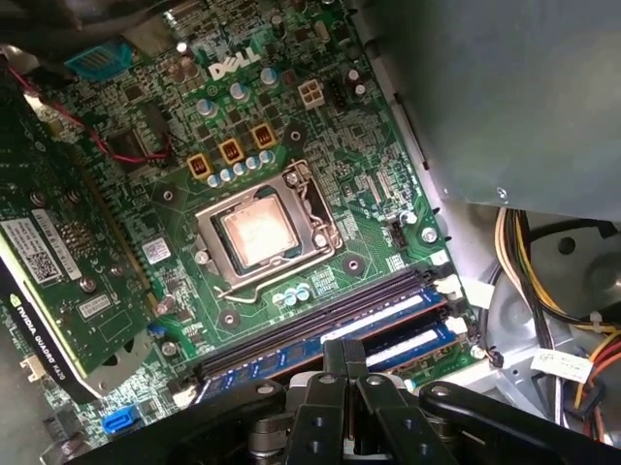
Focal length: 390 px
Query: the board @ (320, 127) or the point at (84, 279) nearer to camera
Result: the point at (84, 279)
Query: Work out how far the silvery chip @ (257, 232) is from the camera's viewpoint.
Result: about 20.1 cm
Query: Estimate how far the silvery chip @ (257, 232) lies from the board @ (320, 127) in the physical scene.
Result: about 6.3 cm
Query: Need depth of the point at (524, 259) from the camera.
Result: about 20.6 cm
